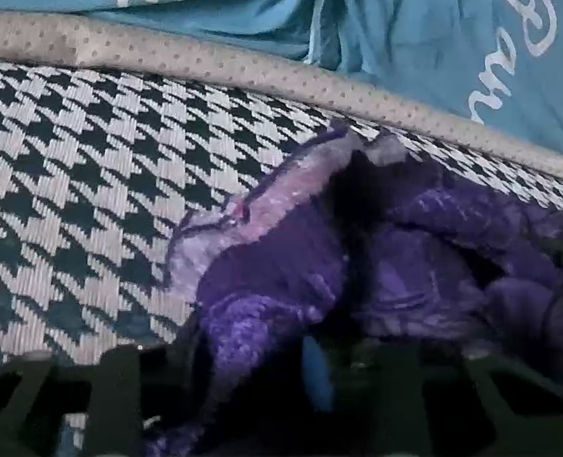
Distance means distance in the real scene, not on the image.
Could you work out the distance between the spot at pixel (159, 303) and the spot at pixel (69, 17)? Spell it out.
one hundred seventy-three millimetres
Answer this for the image: the spot at pixel (124, 456) closer to the camera than the spot at pixel (100, 35)?
yep
the spot at pixel (159, 303) vs the spot at pixel (390, 46), which is further away
the spot at pixel (390, 46)
closer one? the spot at pixel (69, 17) / the spot at pixel (56, 172)
the spot at pixel (56, 172)
Give me the direct distance from the spot at pixel (390, 46) to the spot at pixel (100, 35). Spell it out.
one hundred eighty-four millimetres
Find the distance between the spot at pixel (165, 311) and the camera. Spell it out.
one hundred seventy-three millimetres
